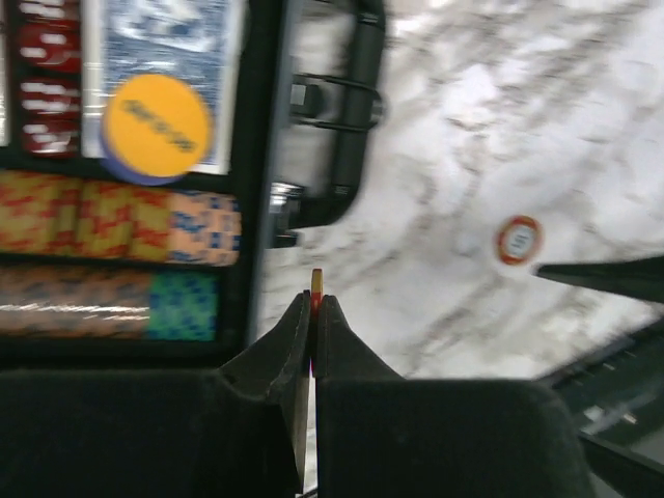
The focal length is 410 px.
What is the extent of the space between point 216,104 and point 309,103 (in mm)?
48

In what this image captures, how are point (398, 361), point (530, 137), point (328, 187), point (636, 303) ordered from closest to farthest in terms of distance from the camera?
point (328, 187) < point (530, 137) < point (398, 361) < point (636, 303)

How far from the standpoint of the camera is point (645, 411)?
0.422m

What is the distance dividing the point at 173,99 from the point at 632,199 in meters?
0.353

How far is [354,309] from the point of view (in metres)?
0.294

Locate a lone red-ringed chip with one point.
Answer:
(518, 239)

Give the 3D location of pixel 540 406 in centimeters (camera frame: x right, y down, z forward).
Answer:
(1.6, 1.2, 3.2)

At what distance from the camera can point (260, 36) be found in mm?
189

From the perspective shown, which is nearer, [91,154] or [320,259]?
[91,154]

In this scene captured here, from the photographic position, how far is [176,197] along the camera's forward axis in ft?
0.671

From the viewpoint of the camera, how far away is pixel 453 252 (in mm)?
302

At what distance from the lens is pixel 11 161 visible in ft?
0.628

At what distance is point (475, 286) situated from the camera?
1.040ft

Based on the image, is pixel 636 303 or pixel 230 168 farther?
pixel 636 303

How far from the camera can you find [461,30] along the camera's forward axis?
9.95 inches

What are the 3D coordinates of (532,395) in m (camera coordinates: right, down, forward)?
(0.016, 0.012, 0.033)

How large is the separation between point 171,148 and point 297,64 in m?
0.089

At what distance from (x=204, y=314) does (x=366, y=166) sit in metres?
0.135
